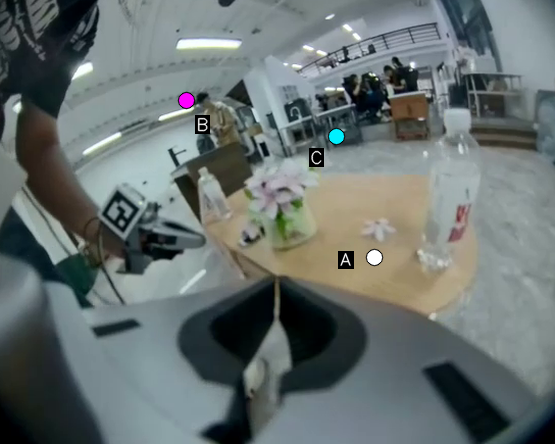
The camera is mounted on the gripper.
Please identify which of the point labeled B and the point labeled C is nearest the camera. Of the point labeled B and the point labeled C, nearest the camera position is the point labeled C.
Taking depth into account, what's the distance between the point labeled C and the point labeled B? Measured point to point, the point labeled C and the point labeled B are 4.46 metres apart.
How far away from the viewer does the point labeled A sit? From the look of it, the point labeled A is 0.26 metres from the camera.
